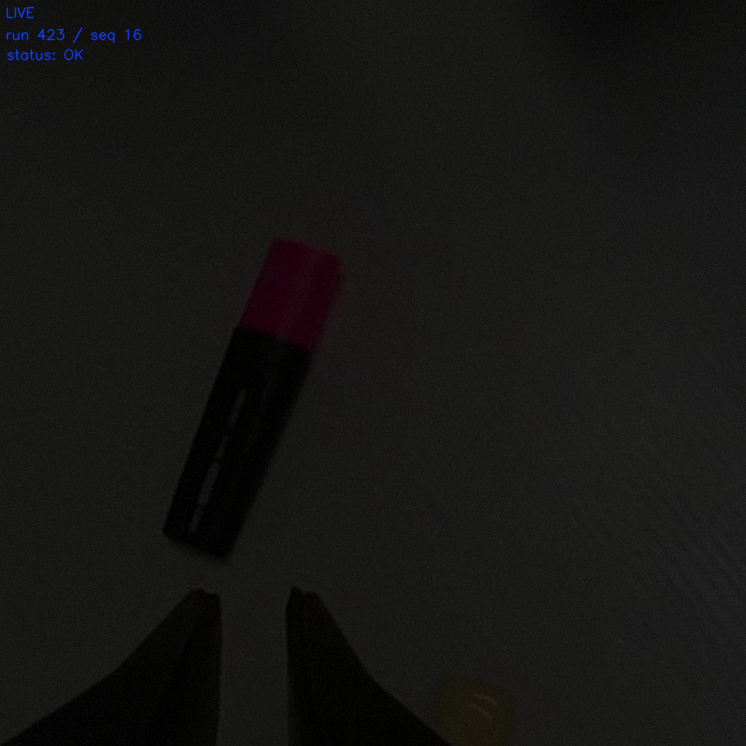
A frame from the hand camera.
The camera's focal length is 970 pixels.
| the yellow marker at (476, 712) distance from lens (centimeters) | 27.3 |
